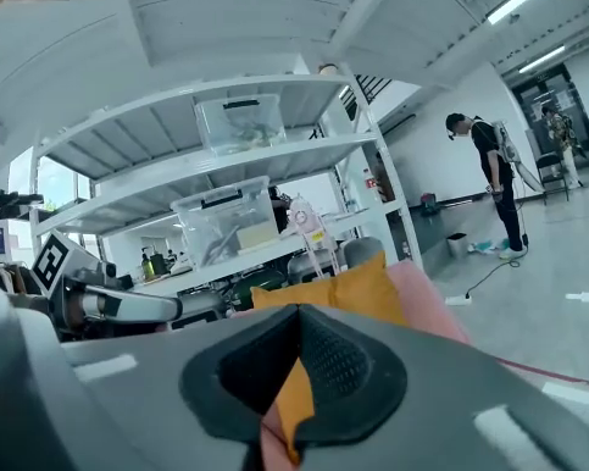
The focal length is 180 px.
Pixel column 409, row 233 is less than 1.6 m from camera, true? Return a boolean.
True
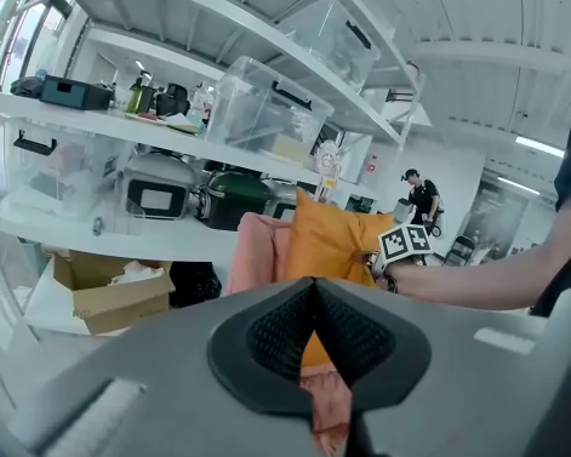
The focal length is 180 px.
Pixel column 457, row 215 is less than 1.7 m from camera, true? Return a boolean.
False
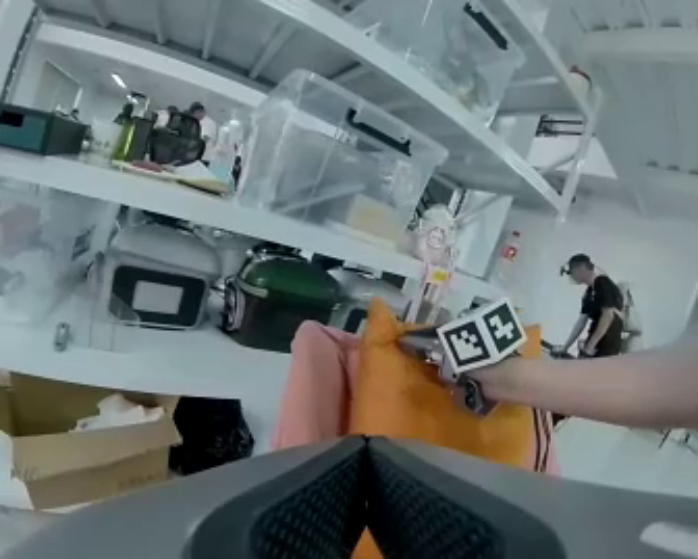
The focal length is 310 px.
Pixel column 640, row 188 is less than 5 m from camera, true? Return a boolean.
True
